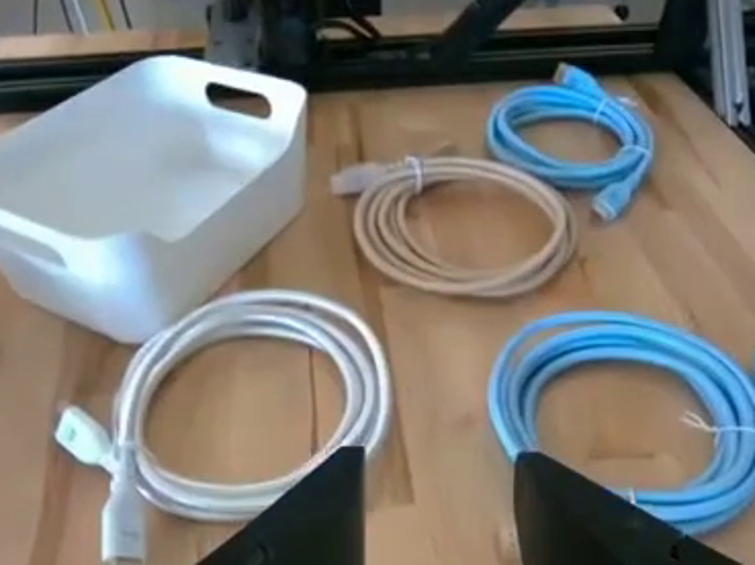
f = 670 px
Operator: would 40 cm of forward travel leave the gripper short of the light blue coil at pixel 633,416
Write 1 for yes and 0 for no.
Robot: 0
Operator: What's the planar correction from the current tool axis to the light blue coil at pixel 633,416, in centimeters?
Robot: Right 11.9 cm; down 8.7 cm.
